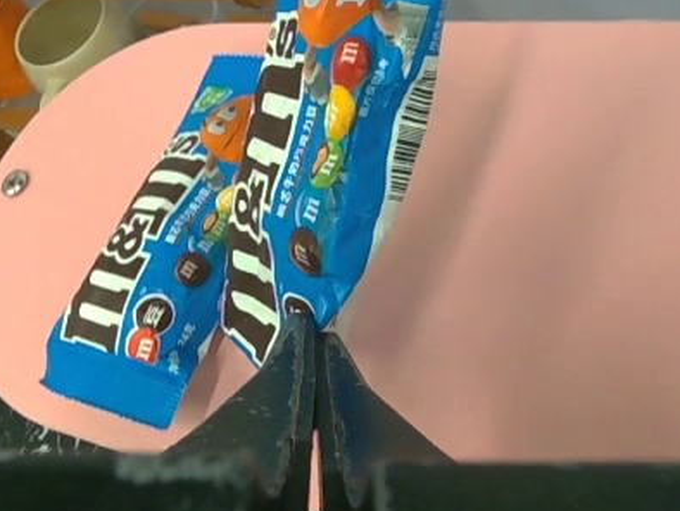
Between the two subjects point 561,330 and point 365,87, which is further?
point 561,330

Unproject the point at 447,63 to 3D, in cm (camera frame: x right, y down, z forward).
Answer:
(3.9, -6.9, 24.3)

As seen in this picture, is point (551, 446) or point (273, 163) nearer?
point (273, 163)

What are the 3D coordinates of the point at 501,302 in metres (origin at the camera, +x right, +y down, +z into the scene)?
(0.047, 0.014, 0.199)

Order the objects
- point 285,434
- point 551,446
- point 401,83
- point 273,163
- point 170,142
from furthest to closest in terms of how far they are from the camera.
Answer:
1. point 170,142
2. point 551,446
3. point 273,163
4. point 401,83
5. point 285,434

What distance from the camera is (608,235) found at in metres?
0.199

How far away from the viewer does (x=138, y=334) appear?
0.205 metres

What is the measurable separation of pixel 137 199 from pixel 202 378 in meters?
0.065

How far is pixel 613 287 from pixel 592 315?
0.010 m

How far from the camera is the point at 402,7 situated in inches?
5.05

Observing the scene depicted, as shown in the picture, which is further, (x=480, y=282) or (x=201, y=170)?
(x=201, y=170)

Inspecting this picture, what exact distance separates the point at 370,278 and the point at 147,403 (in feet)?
0.255

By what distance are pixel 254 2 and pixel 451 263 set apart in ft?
0.887

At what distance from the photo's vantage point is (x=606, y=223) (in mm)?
201

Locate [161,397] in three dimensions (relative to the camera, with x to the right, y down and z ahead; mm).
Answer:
(-53, 42, 198)

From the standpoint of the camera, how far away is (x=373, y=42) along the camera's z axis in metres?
0.131

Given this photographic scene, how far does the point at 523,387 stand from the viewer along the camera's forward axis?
0.187 meters

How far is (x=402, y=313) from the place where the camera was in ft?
0.678

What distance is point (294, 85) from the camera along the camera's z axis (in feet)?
0.488

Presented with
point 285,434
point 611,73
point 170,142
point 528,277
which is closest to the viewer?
point 285,434

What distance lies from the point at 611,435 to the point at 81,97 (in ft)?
0.820

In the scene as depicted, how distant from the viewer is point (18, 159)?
293 millimetres

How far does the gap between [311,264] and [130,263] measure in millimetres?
96
